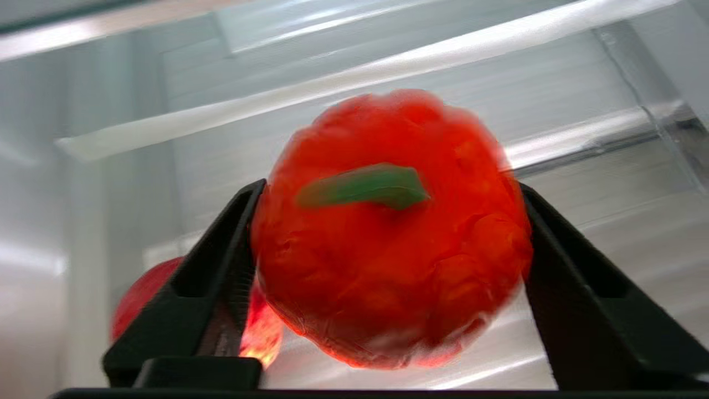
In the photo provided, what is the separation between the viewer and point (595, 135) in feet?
0.978

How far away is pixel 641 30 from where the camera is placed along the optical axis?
302mm

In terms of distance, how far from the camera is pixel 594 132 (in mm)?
297
